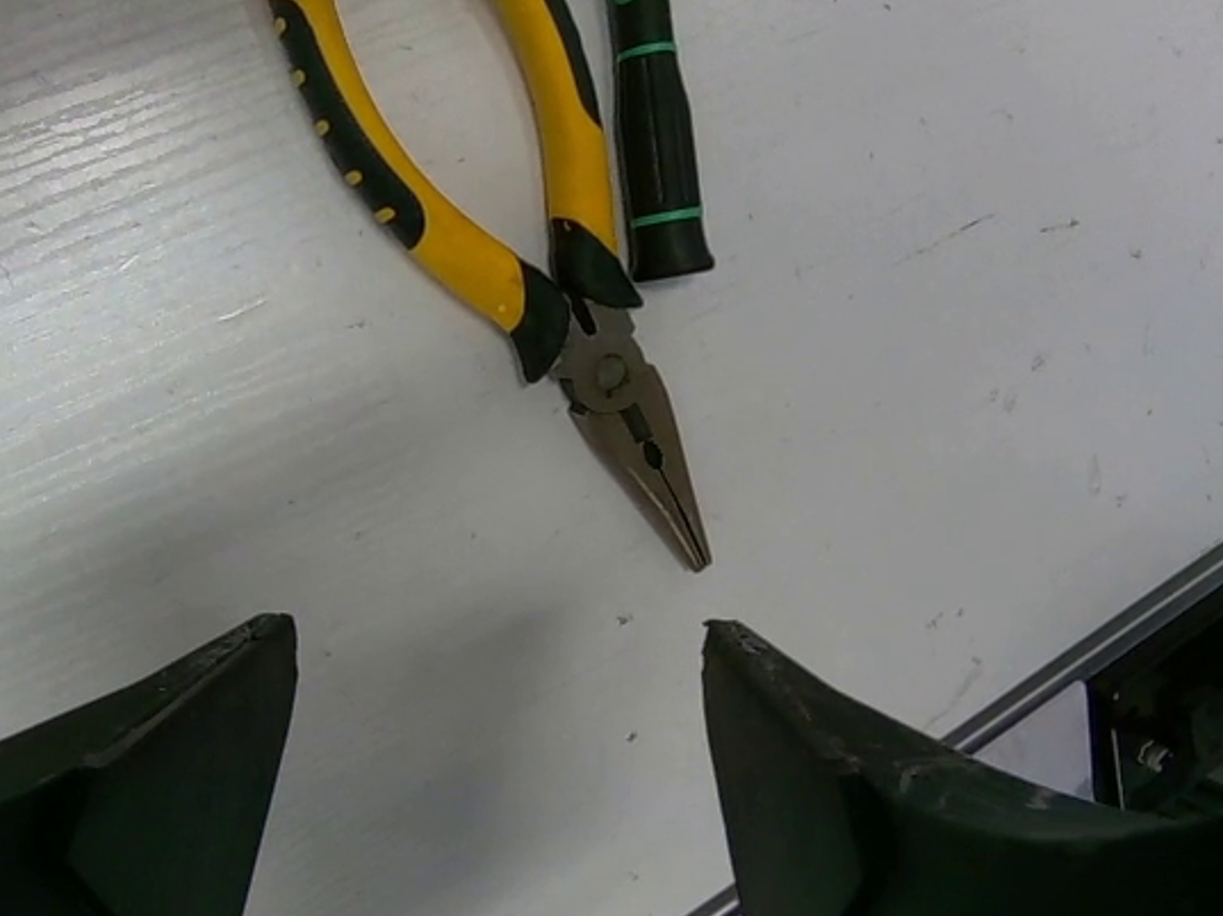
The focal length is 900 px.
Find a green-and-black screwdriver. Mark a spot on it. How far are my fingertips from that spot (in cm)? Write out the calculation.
Where the fingertips would meet: at (495, 638), depth ≈ 14.9 cm
Green-and-black screwdriver: at (654, 142), depth ≈ 19.6 cm
Ahead = object depth - fingertip depth = 19.6 - 14.9 = 4.7 cm
Right of the fingertips ≈ 3.3 cm
Down from the fingertips ≈ -10.3 cm
Distance = sqrt(ahead^2 + right^2 + down^2) = sqrt(4.7^2 + 3.3^2 + (-10.3)^2) = 11.8 cm
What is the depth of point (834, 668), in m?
0.270
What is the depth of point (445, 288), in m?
0.197
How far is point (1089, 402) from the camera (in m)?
0.288
